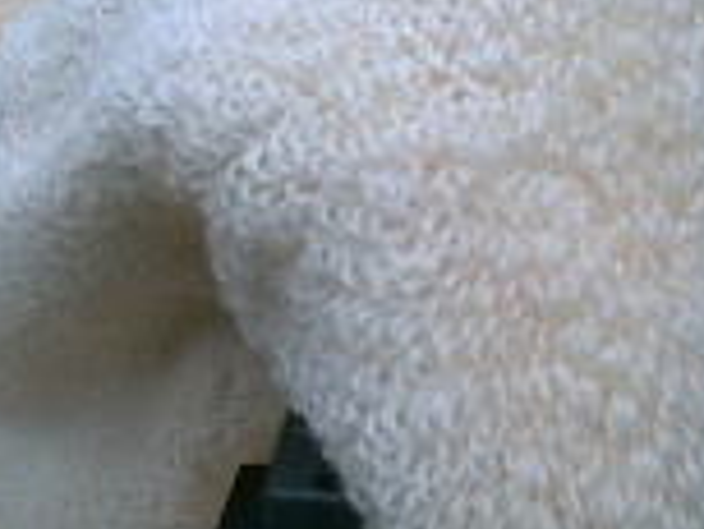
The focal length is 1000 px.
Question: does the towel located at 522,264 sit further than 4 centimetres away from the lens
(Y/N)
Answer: Y

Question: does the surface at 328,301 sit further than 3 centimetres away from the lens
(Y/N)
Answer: Y

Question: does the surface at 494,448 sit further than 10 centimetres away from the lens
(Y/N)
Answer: N

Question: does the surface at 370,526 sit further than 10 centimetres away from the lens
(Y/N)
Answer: N

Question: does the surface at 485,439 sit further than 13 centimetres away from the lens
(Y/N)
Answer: N

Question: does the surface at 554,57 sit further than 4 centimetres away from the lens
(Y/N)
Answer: Y

